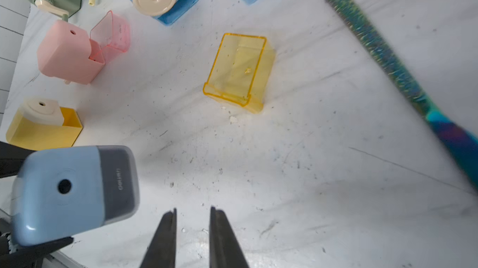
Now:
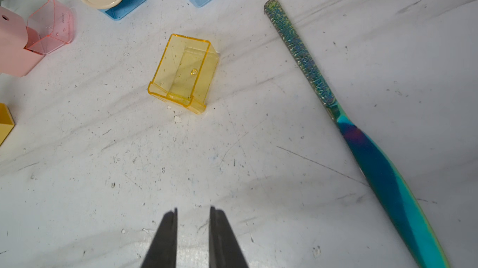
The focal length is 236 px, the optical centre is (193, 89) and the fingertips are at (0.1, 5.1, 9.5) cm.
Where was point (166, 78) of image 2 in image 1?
[220, 79]
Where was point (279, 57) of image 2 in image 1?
[347, 48]
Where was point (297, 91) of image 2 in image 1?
[371, 85]
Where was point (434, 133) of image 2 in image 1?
out of view
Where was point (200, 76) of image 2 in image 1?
[257, 74]
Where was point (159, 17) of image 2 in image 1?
[209, 18]
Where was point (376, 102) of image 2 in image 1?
out of view
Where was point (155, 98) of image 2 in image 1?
[210, 99]
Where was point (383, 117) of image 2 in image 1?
out of view
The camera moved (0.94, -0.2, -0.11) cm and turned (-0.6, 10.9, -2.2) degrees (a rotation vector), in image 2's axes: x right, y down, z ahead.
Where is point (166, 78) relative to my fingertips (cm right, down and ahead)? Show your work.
Same point in image 1: (220, 79)
Lens distortion: small
Without the rotation = (220, 79) rotated by (0.6, -10.9, 2.2) degrees = (175, 77)
Parallax in x = 175 − 166 = 9 px, too small to triangulate
Depth ≈ 24.0 cm
Right of the camera = (x − centre x) × depth / focal length = (166 − 193) × 24.0 / 236 = -2.7 cm
Down from the camera = (y − centre y) × depth / focal length = (78 − 89) × 24.0 / 236 = -1.1 cm
Offset = (right, down, depth) − fingertips = (-2.7, -1.1, 24.0) − (0.1, 5.1, 9.5) = (-2.8, -6.2, 14.5) cm
If I closed now, would that point be between the fingertips? no
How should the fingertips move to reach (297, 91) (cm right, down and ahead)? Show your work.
Same point in image 1: (371, 85)
Lens distortion: small
Without the rotation = (371, 85) rotated by (0.6, -10.9, 2.2) degrees = (309, 88)
Parallax in x = 309 − 297 = 12 px
Pixels from centre = 309 − 193 = 116 px
Depth = (focal length × move right − pixels from centre × move ahead) / parallax = (236 × 0.94 − 116 × (-0.11)) / 12 = (221.84 − (-12.76)) / 12 = 234.6 / 12 = 19.6 cm
Right of the camera = (x − centre x) × depth / focal length = (297 − 193) × 19.6 / 236 = 8.6 cm
Down from the camera = (y − centre y) × depth / focal length = (91 − 89) × 19.6 / 236 = 0.2 cm
Offset = (right, down, depth) − fingertips = (8.6, 0.2, 19.6) − (0.1, 5.1, 9.5) = (8.5, -4.9, 10.1) cm
If I closed now, would that point be between the fingertips? no
